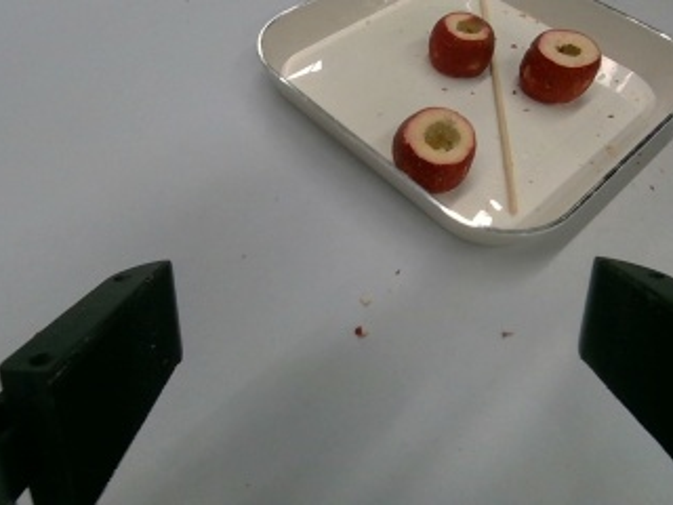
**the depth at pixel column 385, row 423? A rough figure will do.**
roughly 0.13 meters

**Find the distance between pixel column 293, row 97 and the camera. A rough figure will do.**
roughly 0.19 meters

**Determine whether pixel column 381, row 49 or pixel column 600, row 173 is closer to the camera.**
pixel column 600, row 173

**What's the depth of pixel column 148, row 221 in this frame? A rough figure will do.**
roughly 0.17 meters

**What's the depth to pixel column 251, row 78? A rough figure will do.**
roughly 0.21 meters

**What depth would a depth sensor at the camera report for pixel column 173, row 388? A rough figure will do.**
roughly 0.14 meters

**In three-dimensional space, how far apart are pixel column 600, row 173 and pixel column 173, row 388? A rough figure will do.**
roughly 0.18 meters

